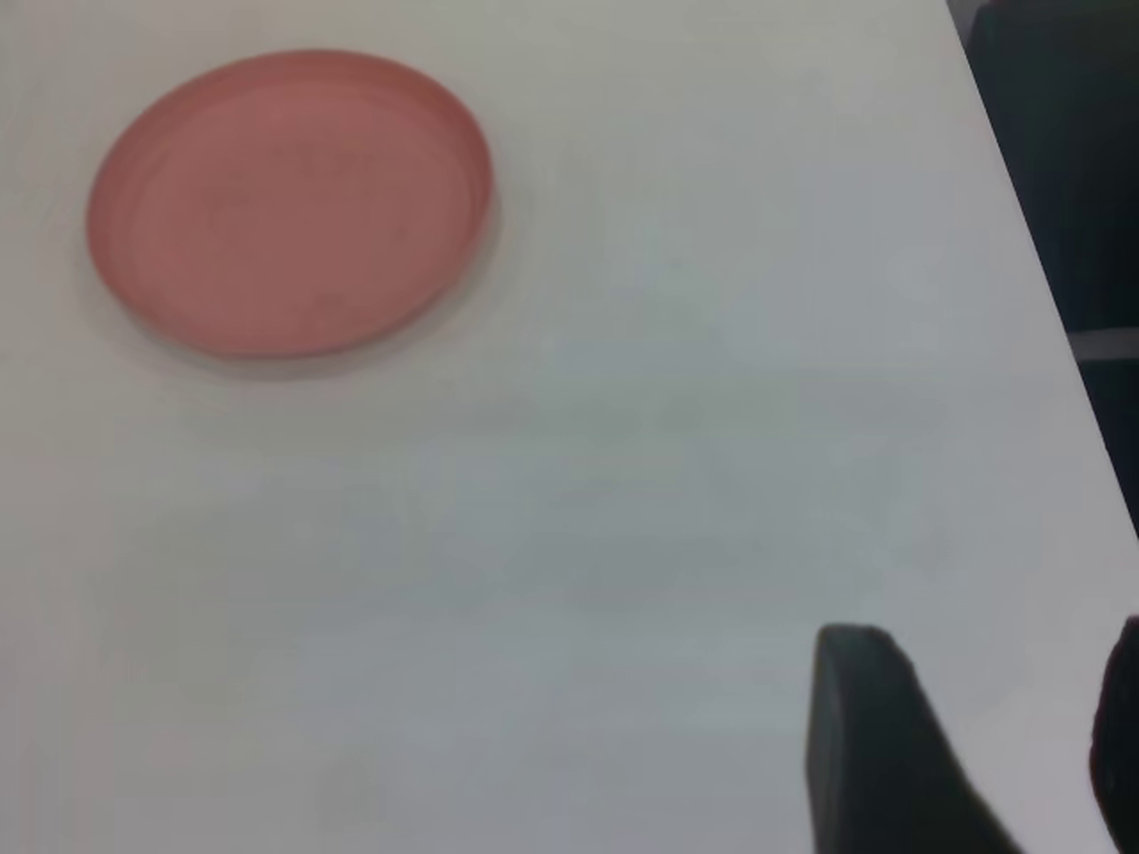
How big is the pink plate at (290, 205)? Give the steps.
Real size: about 20.0 cm
Edges: (89, 204), (488, 204)
Size in pixels = 488 - 89 = 399 px
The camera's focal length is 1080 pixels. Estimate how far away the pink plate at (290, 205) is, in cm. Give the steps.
Distance = focal length * real size / size in pixels = 1080 * 20.0 / 399 = 54.1 cm
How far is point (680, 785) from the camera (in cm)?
41.8
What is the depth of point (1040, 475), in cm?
48.2
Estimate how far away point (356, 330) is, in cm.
51.9
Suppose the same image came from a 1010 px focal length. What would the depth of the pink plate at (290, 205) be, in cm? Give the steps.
Distance = focal length * real size / size in pixels = 1010 * 20.0 / 399 = 50.6 cm
